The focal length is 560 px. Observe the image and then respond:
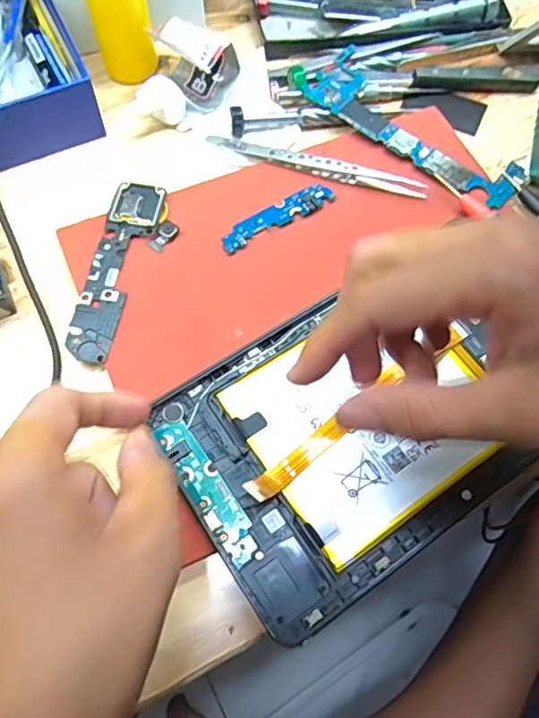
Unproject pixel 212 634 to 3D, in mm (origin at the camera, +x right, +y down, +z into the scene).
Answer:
(-24, 118, 241)

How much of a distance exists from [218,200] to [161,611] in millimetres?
228

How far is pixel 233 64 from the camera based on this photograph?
357mm

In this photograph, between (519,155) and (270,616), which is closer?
(270,616)

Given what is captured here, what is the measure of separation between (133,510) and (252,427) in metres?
0.095

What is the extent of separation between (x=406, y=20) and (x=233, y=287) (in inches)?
9.20

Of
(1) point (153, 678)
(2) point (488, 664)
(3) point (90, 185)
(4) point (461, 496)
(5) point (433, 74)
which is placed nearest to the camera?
(1) point (153, 678)

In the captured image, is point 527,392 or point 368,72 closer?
point 527,392

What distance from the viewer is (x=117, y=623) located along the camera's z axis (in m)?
0.157

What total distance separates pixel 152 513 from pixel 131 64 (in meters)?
0.301

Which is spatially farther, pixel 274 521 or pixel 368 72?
pixel 368 72

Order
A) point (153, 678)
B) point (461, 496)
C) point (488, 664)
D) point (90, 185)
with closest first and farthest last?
1. point (153, 678)
2. point (461, 496)
3. point (90, 185)
4. point (488, 664)

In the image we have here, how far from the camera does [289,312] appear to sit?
294mm

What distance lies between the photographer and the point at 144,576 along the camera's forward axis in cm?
16.8

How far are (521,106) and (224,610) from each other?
352 millimetres

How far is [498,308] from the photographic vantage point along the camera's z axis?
0.555ft

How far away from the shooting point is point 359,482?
258mm

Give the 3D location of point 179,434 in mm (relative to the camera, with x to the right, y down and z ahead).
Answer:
(-42, 35, 264)

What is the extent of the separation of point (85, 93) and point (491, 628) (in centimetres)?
48.0

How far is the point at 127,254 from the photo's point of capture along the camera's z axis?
1.007 ft

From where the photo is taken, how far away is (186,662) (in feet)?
0.770

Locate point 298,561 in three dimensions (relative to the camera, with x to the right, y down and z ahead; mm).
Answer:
(13, 89, 246)

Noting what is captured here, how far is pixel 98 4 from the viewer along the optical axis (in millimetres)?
330
